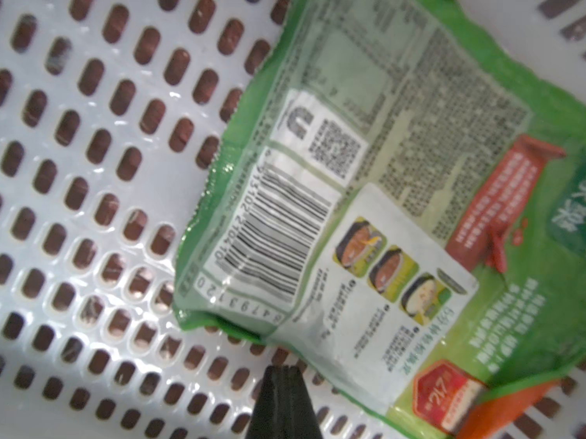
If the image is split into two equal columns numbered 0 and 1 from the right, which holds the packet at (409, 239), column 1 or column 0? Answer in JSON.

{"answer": "column 0"}

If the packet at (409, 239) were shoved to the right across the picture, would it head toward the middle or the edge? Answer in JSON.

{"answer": "the edge"}

